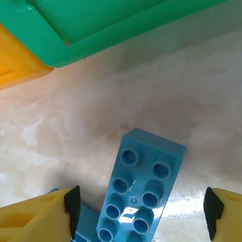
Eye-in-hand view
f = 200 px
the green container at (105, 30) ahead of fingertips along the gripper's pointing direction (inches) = 0.6
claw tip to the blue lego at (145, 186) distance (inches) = 0.3
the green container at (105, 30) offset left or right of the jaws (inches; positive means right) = -0.5
